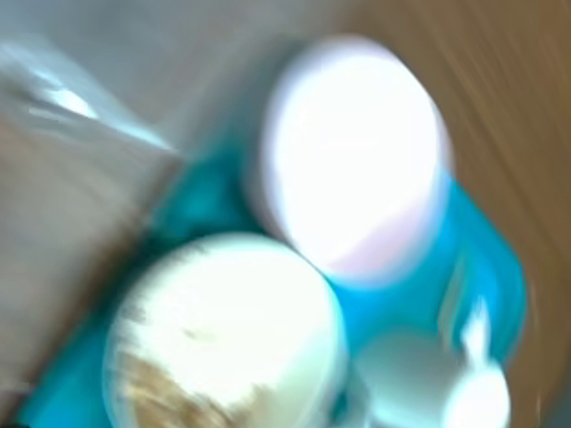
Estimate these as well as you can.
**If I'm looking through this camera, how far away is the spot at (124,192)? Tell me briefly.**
The camera sees the spot at (124,192) at a depth of 291 millimetres.

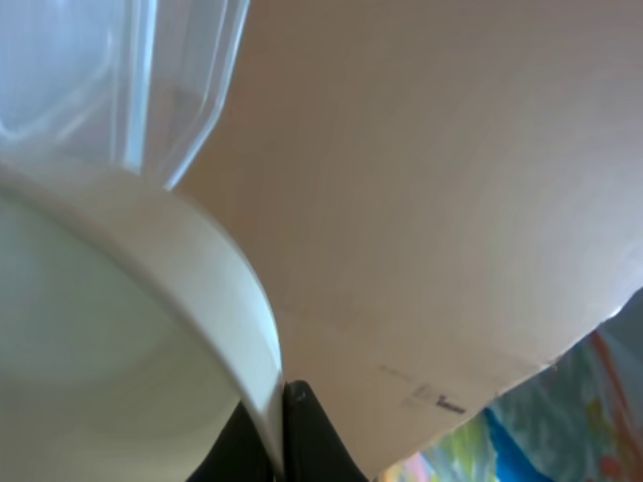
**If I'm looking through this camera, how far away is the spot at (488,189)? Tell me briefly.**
The camera sees the spot at (488,189) at a depth of 623 millimetres.

